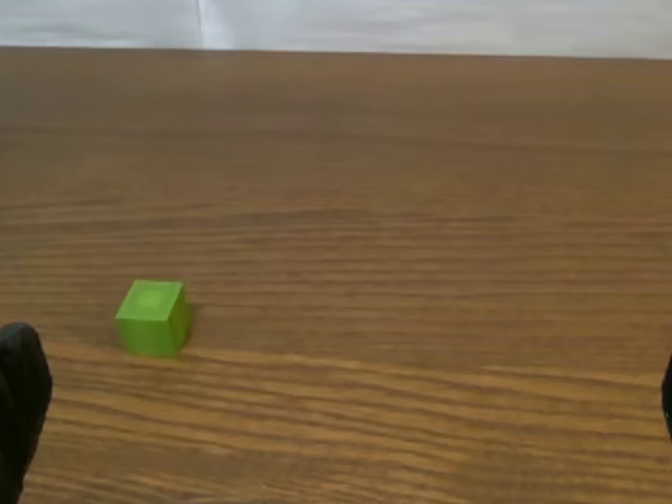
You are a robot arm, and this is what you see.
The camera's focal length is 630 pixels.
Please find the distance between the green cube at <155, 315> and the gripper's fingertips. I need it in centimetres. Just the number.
23.1
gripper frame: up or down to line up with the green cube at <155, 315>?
down
